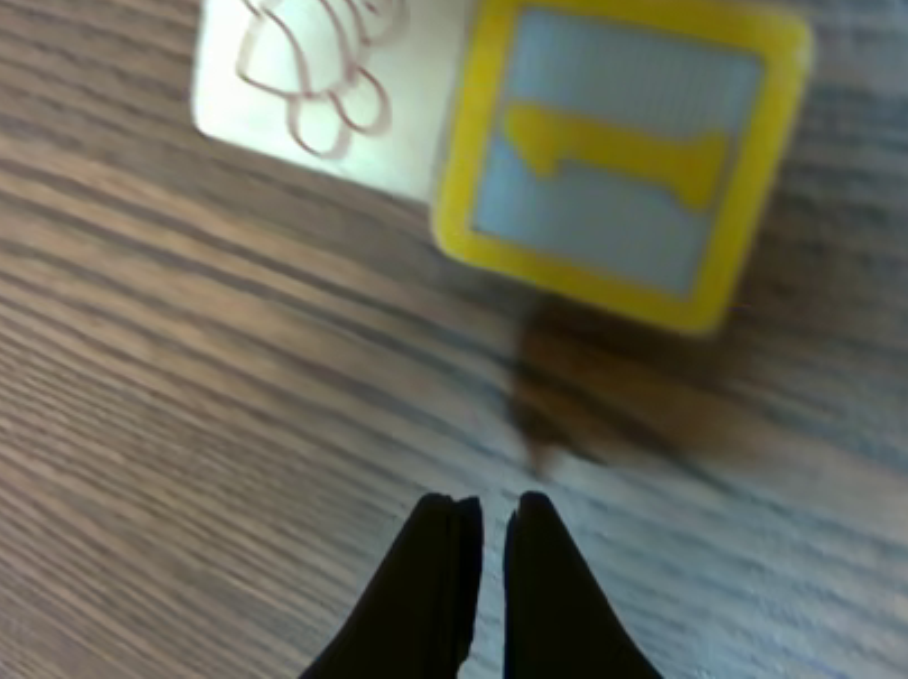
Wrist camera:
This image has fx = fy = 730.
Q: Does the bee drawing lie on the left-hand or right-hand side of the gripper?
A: Left.
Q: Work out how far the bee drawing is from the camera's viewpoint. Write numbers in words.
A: Seventy-five millimetres.
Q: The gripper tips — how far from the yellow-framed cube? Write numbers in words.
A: Fifty-six millimetres.
